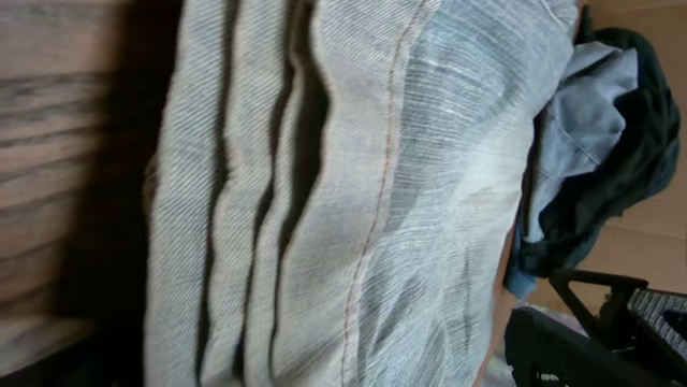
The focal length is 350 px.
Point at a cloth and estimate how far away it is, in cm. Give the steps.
Pixel: (581, 118)
Endpoints: (521, 238), (619, 49)
Apparent size = √((619 - 521)² + (238 - 49)²) = 213 px
Real size ≈ 28.2 cm
Depth = focal length × real size / apparent size = 350 × 28.2 / 213 = 46.3 cm
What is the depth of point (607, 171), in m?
0.472
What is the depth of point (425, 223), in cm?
13.6
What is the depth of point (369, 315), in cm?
10.6
